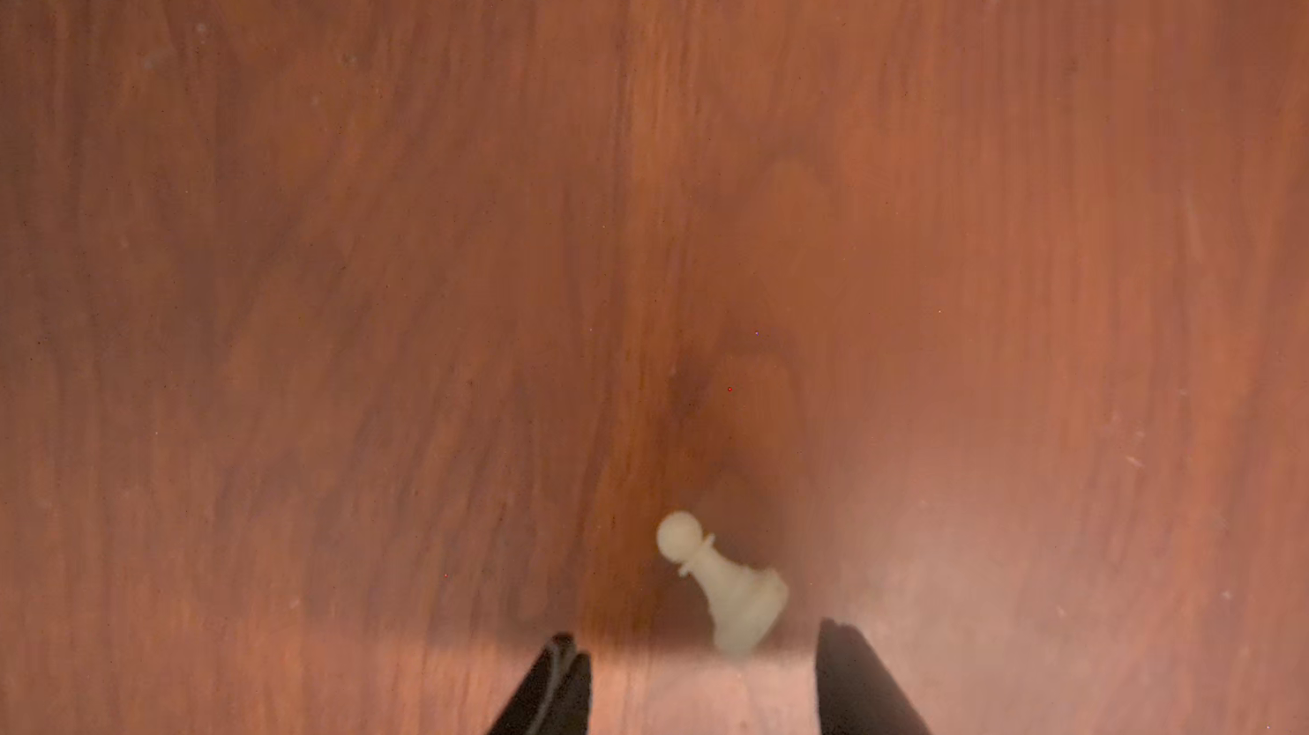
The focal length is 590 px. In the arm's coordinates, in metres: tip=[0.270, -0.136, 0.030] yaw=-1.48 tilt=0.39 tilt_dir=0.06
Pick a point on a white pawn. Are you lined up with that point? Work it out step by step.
White pawn: at (748, 594)
Where the gripper would land: (712, 566)
Offset right in the image ≈ 0.008 m
Offset up in the image ≈ -0.006 m
Image right, in the arm's axes = (cos(yaw), sin(yaw)) = (cos(-1.48), sin(-1.48)) = (0.091, -0.996)
Image up, in the arm's axes = (-sin(yaw), cos(yaw)) = (0.996, 0.091)
Move = offset right · image right + offset up · image up = 0.008 · (0.091, -0.996) + (-0.006) · (0.996, 0.091) = (-0.005, -0.009) m
New position = tip + move = (0.270, -0.136) + (-0.005, -0.009) = (0.265, -0.145) m
Length of the move = √((-0.005)² + (-0.009)²) = 0.010 m
Lined up (within 0.02 m)? 0.010 < 0.02, so yes
